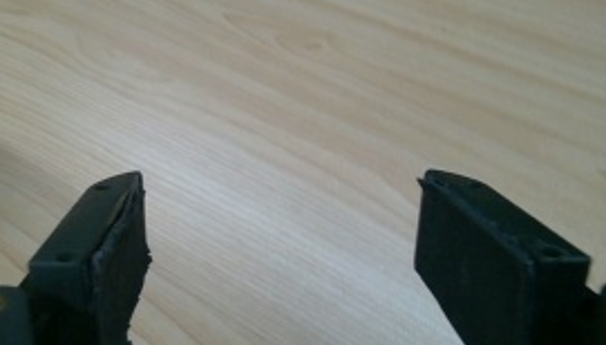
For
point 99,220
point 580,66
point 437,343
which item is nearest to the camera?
point 99,220

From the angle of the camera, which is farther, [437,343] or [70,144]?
[70,144]

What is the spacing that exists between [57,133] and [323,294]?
0.162m

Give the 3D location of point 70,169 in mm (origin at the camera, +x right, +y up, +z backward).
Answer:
(-118, 2, -234)

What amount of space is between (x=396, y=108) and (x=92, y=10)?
0.202 metres

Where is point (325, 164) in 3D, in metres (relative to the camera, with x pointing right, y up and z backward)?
(0.010, 0.004, -0.240)

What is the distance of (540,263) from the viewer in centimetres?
7.2

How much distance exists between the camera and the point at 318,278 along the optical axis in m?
0.209

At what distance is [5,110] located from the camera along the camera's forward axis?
0.253 m

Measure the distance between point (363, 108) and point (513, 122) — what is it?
0.242ft

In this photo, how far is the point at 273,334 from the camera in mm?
195

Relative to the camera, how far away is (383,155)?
9.62 inches

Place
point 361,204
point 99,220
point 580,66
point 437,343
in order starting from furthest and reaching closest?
point 580,66 > point 361,204 > point 437,343 > point 99,220

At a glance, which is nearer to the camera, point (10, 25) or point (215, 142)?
point (215, 142)

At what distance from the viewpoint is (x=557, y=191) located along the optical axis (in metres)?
0.237

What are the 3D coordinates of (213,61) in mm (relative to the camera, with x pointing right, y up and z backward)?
(-52, 64, -277)

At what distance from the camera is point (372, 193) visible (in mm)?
232

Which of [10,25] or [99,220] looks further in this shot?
[10,25]

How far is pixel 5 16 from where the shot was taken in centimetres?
29.6

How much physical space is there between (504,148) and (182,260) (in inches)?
6.40

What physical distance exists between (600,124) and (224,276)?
0.650ft

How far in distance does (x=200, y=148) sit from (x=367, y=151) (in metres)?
0.084

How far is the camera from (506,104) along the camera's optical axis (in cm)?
26.4
